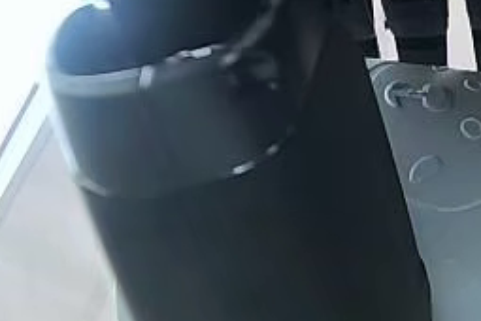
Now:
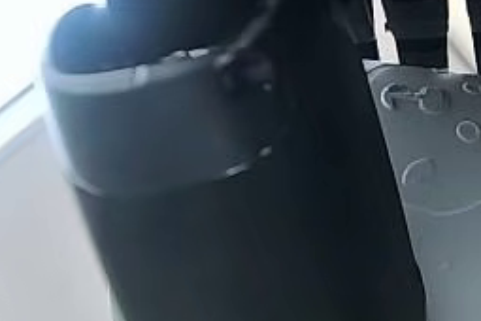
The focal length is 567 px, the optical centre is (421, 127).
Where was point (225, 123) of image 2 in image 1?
on the gripper
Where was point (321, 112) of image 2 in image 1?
on the gripper
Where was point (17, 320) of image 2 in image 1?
hidden
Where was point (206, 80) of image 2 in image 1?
on the gripper
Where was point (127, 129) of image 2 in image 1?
on the gripper
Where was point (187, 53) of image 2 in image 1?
on the gripper
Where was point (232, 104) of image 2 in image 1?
on the gripper
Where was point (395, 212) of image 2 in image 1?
on the gripper
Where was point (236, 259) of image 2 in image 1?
on the gripper
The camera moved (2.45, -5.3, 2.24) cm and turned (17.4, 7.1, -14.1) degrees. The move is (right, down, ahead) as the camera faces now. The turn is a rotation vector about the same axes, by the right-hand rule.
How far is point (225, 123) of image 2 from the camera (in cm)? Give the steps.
Same point in image 1: it moves with the camera, so can't triangulate
Depth by eye ≈ 6.1 cm
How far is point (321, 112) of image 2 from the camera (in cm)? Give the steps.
Same point in image 1: it moves with the camera, so can't triangulate
Depth by eye ≈ 6.8 cm
